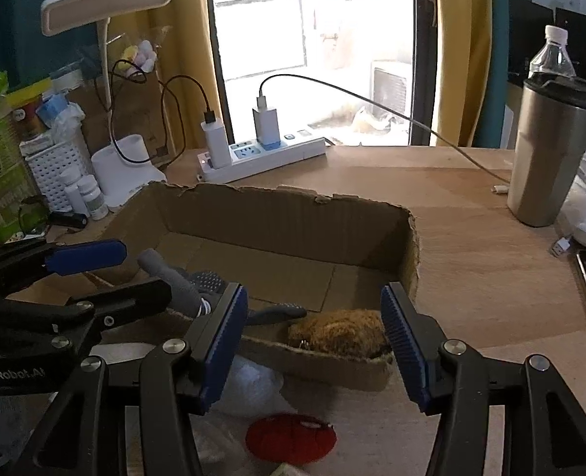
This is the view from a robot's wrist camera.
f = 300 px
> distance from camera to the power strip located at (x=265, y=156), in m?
Looks like 0.412m.
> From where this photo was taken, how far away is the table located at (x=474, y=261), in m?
Roughly 0.250m.
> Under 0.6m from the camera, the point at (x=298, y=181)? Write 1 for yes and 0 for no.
1
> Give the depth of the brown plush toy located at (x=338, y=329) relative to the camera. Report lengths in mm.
Roughly 153mm.
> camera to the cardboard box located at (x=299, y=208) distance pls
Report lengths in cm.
It's roughly 24.9cm from the lens.
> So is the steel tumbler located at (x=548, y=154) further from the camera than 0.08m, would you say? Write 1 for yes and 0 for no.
1
